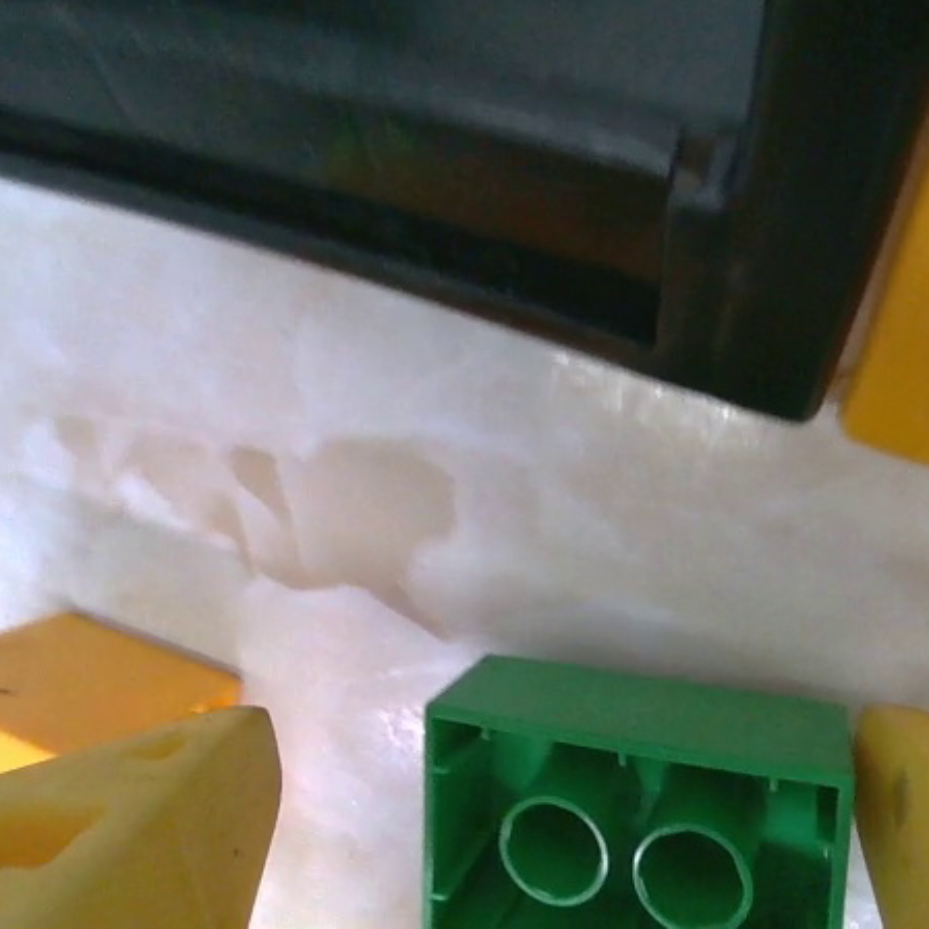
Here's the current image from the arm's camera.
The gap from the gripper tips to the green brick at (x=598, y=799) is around 7mm.
